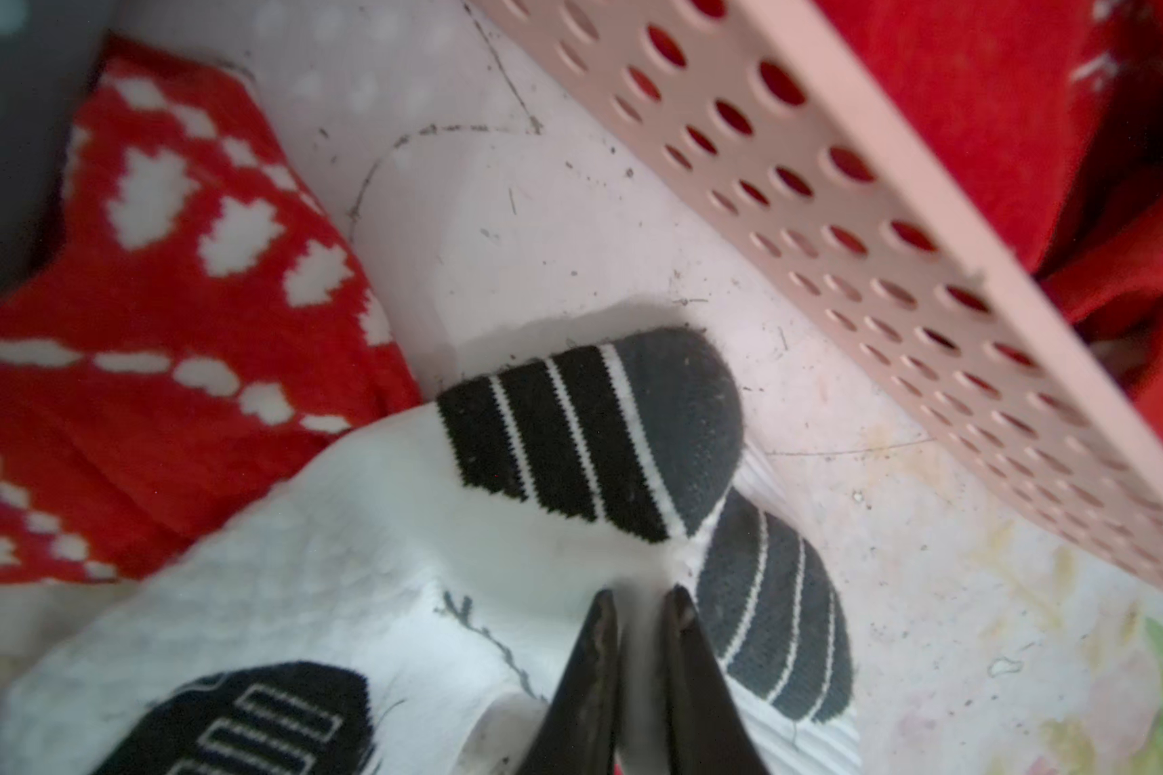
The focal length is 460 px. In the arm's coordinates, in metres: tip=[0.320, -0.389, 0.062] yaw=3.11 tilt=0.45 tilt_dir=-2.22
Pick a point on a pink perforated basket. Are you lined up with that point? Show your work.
Pink perforated basket: at (698, 56)
Going straight down, the gripper lands at: (642, 615)
Gap right in the image ≈ 0.003 m
Gap up in the image ≈ 0.093 m
Image right, in the arm's axes = (cos(yaw), sin(yaw)) = (cos(3.11), sin(3.11)) = (-1.000, 0.032)
Image up, in the arm's axes = (-sin(yaw), cos(yaw)) = (-0.032, -1.000)
Move = gap right × image right + gap up × image up = 0.003 × (-1.000, 0.032) + 0.093 × (-0.032, -1.000) = (-0.006, -0.093) m
Target = tip + move = (0.320, -0.389) + (-0.006, -0.093) = (0.314, -0.482) m
Length of the move = √((-0.006)² + (-0.093)²) = 0.093 m
Lined up (within 0.02 m)? 0.093 ≥ 0.02, so no
